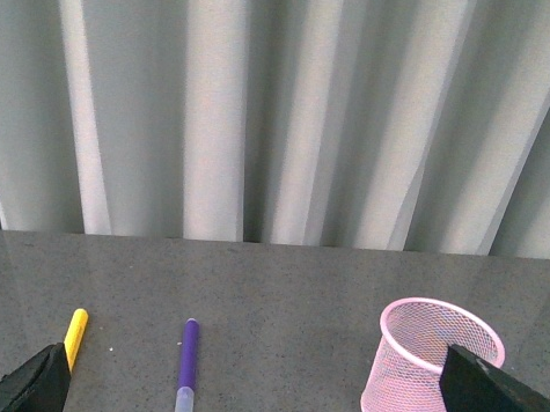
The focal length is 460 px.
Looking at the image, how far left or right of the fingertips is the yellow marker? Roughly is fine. Left by 6 inches
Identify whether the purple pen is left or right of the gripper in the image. Left
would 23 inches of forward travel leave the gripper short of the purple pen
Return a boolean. False
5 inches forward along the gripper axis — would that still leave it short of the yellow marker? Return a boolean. True
